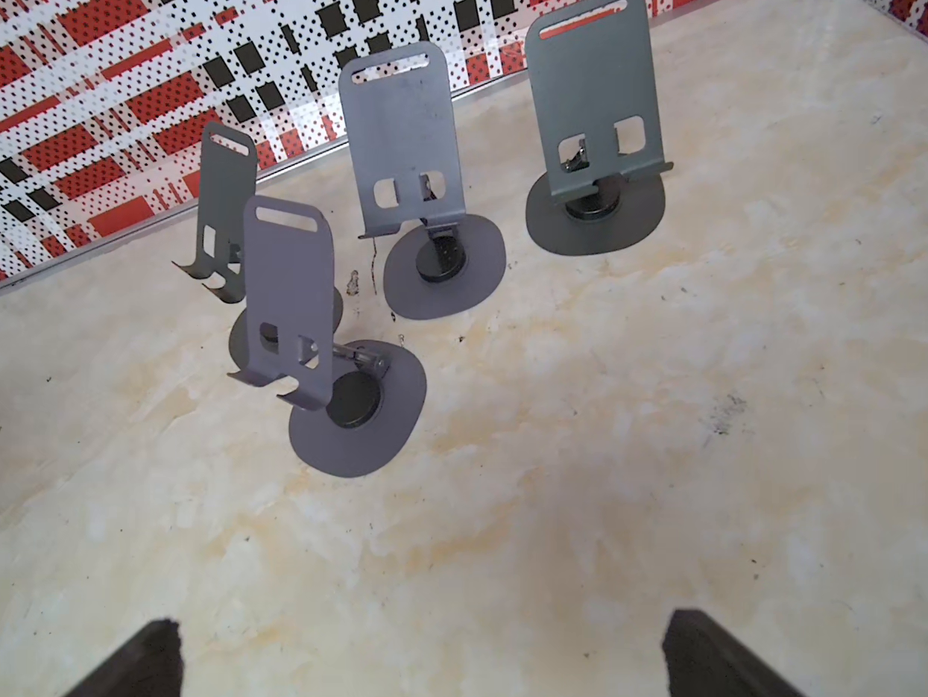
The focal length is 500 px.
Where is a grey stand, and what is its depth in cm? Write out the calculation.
Position in the image: (606, 53)
Opposite edges: (537, 120), (658, 120)
Apparent size = 658 - 537 = 121 px
Physical size: about 6.1 cm
Depth = focal length * physical size / apparent size = 500 * 6.1 / 121 = 25.2 cm
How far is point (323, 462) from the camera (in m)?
0.282
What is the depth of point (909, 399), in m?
0.208
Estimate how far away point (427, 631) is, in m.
0.221
